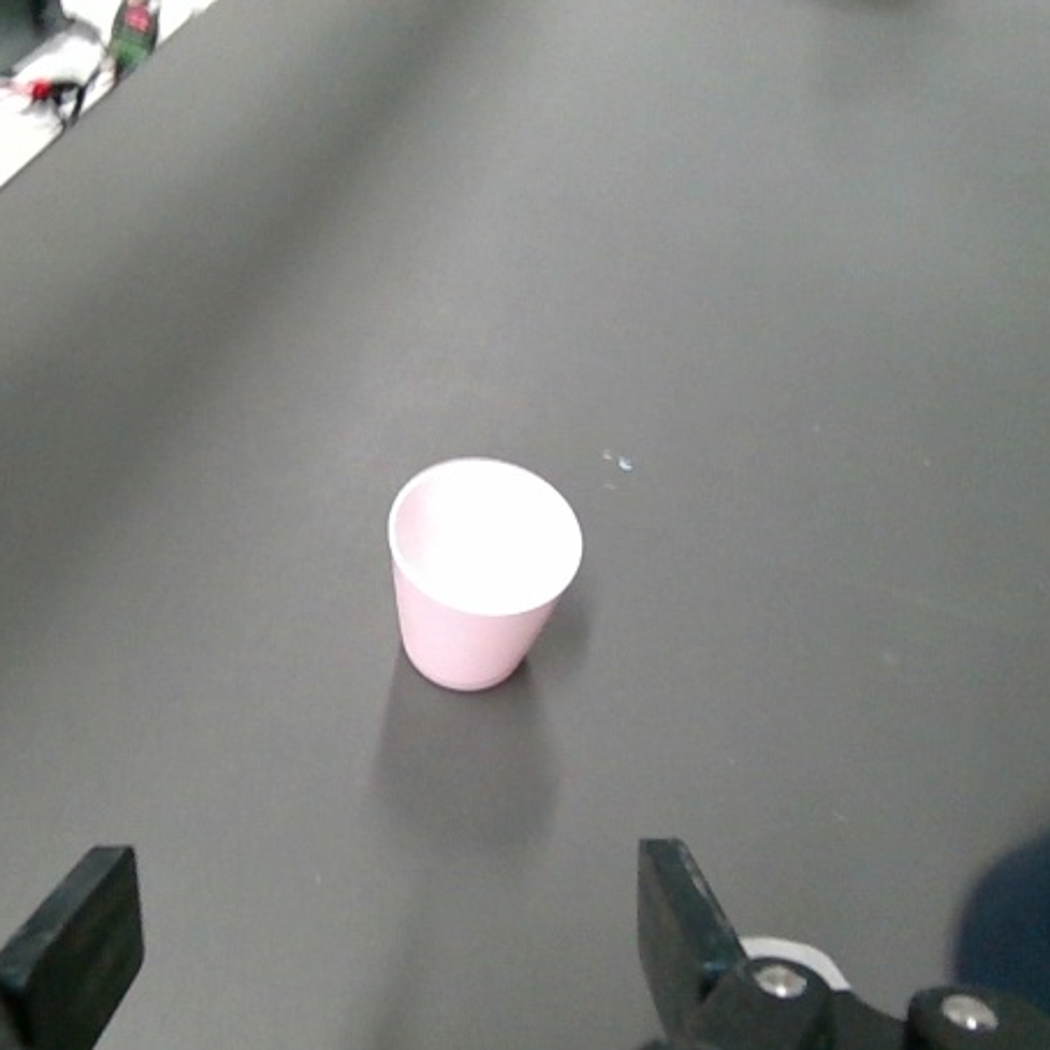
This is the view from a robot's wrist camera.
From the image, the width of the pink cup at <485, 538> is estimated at 7.4 centimetres.
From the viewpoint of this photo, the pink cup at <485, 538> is 39.3 centimetres away.
